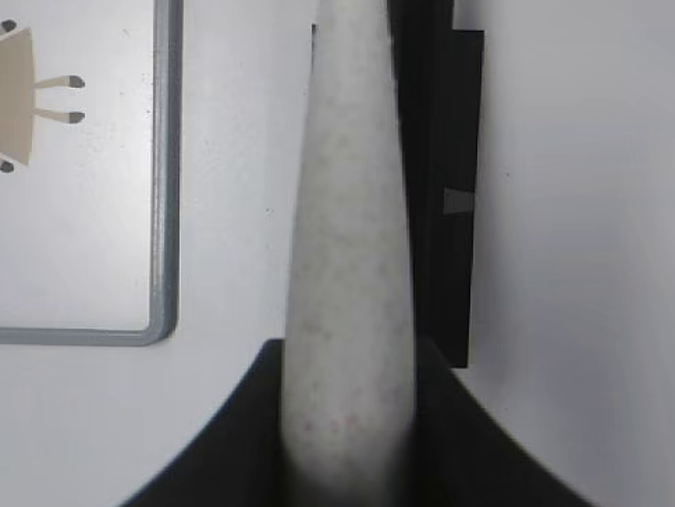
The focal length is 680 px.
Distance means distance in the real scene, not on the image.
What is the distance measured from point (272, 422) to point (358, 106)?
1.79 inches

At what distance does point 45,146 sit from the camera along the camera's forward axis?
317 mm

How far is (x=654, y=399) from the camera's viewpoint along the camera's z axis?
1.068ft

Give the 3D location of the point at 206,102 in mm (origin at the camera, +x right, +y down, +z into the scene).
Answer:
(-60, -70, 318)

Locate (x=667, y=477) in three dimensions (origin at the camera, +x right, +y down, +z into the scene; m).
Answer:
(0.159, 0.108, 0.329)

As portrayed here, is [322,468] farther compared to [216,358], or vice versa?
[216,358]

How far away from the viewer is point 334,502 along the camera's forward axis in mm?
85

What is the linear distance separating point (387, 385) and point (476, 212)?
242 millimetres

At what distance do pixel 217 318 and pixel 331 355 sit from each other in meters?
0.247

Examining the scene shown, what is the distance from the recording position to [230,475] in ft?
0.255

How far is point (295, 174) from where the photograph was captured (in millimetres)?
320

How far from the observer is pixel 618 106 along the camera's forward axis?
31.3 centimetres

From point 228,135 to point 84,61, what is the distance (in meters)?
0.071

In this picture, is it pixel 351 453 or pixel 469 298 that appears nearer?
pixel 351 453

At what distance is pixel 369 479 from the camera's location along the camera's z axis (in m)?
0.086

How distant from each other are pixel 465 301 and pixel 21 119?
220 mm

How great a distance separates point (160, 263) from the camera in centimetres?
32.1

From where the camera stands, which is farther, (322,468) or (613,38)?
(613,38)

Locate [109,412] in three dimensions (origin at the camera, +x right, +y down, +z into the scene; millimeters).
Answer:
(-109, 76, 332)

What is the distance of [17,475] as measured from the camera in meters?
0.336

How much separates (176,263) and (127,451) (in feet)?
0.310
